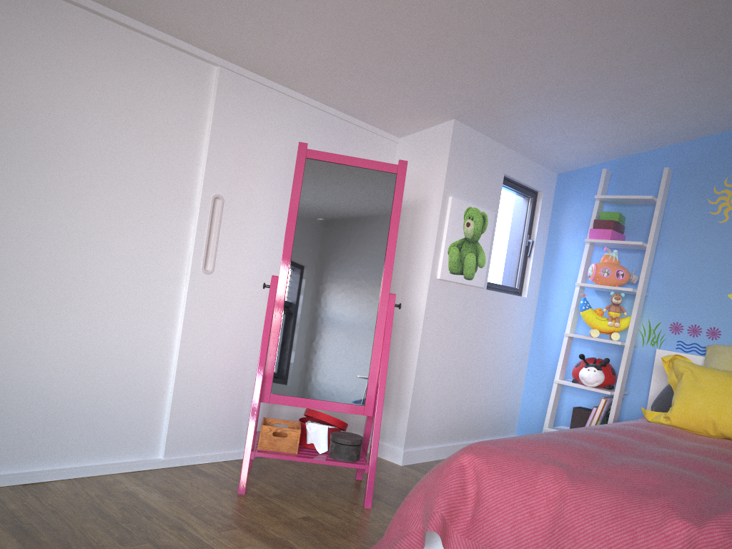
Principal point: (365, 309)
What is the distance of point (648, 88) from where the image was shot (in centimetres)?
302

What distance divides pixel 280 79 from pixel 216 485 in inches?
70.6

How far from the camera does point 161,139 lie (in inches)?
101

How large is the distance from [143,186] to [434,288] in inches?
61.5

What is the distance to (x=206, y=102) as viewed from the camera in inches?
105

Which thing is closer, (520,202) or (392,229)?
(392,229)

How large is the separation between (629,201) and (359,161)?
188 cm

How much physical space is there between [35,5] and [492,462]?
2163 millimetres

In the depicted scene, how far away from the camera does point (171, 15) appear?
2.36 metres

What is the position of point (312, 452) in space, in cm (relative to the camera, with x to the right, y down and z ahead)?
(-23, 61, 271)

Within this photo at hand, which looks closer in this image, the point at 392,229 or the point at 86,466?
the point at 86,466

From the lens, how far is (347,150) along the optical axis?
328 cm

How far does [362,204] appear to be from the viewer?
2794mm

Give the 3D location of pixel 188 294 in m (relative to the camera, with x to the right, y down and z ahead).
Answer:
(-0.76, -0.06, 2.71)

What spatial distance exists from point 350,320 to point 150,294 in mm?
842

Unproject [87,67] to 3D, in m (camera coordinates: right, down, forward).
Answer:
(-1.02, -0.88, 2.31)

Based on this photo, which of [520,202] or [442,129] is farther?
[520,202]

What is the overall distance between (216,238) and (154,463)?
100 centimetres

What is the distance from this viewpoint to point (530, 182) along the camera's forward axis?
13.0 ft

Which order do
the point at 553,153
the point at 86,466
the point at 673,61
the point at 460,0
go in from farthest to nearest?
1. the point at 553,153
2. the point at 673,61
3. the point at 86,466
4. the point at 460,0

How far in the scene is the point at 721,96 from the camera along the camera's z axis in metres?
3.11

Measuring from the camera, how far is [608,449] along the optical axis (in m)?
2.24

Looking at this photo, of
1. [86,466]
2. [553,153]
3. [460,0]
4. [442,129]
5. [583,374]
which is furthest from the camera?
[553,153]
